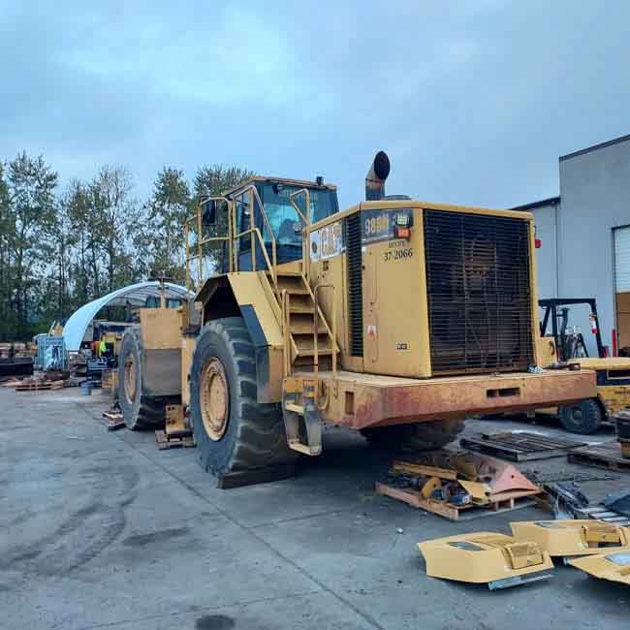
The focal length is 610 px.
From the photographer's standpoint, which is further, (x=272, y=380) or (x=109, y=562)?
(x=272, y=380)

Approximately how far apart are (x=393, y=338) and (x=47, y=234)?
32.4 meters

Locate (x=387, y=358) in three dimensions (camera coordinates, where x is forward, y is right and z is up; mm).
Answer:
(5156, 607, -363)

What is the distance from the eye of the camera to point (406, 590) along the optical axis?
12.0 feet

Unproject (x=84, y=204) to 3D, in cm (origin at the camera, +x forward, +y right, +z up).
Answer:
(3353, -1259, 607)

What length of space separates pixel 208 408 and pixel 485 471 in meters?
3.01

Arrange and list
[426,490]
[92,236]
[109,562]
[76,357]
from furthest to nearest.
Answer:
[92,236], [76,357], [426,490], [109,562]

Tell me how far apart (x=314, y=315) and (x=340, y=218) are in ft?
3.07

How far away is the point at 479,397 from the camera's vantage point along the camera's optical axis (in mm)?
4727

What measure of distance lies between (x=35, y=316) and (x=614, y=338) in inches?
1115

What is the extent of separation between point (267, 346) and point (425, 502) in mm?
1911

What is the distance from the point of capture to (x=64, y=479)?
6.79 metres

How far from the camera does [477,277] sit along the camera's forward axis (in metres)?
5.23

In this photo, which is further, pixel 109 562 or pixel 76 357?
pixel 76 357

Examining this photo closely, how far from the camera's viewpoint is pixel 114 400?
40.8 ft

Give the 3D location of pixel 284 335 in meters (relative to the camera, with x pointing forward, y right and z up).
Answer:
(5.52, -0.28, -0.19)

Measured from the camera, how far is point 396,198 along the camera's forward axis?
5336 mm

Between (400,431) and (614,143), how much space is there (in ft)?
53.1

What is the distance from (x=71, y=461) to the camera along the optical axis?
7734 millimetres

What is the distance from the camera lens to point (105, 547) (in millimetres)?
4598

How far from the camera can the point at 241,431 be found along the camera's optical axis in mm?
5723

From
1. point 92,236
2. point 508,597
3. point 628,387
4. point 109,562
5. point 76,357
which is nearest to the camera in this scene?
point 508,597

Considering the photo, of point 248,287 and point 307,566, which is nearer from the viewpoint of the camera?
point 307,566
